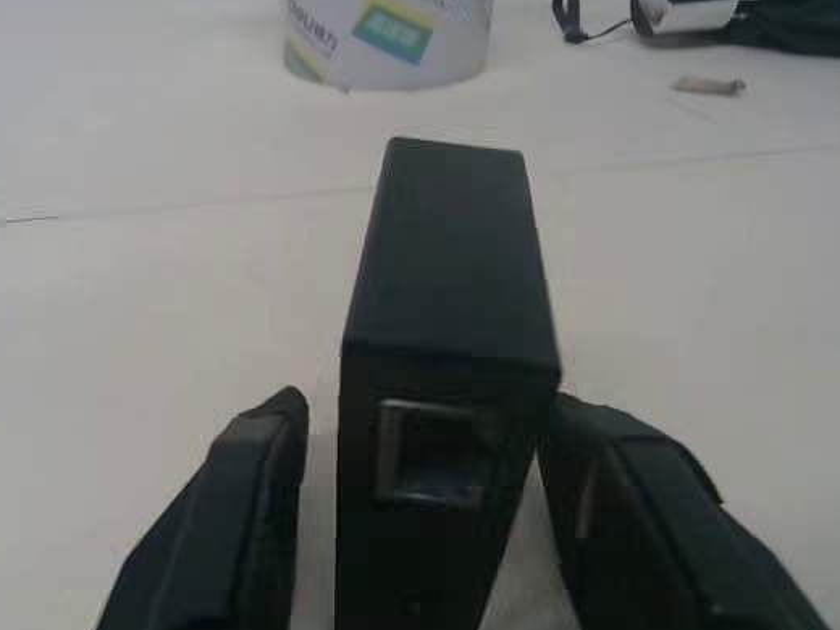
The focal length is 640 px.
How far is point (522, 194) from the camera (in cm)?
10.5
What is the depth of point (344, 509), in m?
0.082
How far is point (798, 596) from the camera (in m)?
0.063
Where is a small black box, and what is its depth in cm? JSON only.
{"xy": [448, 382], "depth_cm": 7.1}
